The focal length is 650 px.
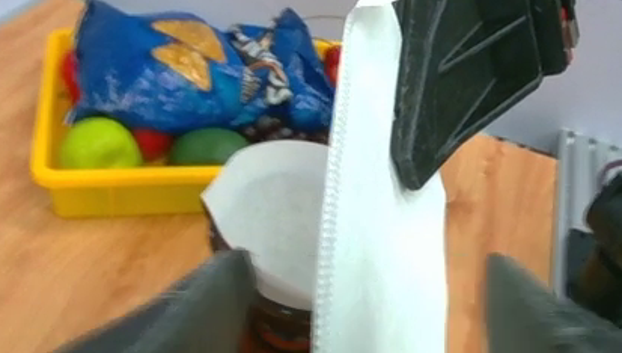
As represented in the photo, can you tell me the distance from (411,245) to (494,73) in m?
0.073

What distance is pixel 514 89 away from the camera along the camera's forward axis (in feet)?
0.734

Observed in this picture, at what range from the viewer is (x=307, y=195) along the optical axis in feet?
1.117

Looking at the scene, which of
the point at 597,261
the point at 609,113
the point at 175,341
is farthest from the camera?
the point at 609,113

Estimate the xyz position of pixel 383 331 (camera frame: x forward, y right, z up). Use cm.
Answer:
(17.6, 2.0, -4.2)

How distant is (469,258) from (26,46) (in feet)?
1.891

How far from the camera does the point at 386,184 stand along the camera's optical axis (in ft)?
0.590

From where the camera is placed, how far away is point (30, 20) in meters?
0.856

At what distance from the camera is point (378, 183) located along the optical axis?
0.579 feet

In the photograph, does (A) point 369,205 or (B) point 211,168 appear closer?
(A) point 369,205

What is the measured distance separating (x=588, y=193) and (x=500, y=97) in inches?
23.85

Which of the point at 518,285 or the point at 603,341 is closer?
the point at 603,341

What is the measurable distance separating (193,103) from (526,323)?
534 millimetres

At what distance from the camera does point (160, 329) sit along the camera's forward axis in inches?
4.32

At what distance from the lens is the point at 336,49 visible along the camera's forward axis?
0.754 meters

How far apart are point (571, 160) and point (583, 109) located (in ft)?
0.261

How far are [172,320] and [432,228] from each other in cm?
11.2

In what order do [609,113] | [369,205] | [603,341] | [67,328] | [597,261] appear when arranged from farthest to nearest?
[609,113] > [597,261] > [67,328] > [369,205] > [603,341]

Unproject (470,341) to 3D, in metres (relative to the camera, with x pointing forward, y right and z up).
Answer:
(0.568, 0.143, -0.147)

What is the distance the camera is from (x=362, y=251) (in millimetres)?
168

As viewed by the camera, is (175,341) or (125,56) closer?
(175,341)

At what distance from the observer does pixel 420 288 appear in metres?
0.196

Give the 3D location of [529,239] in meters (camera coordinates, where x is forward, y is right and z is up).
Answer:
(0.687, 0.237, -0.068)
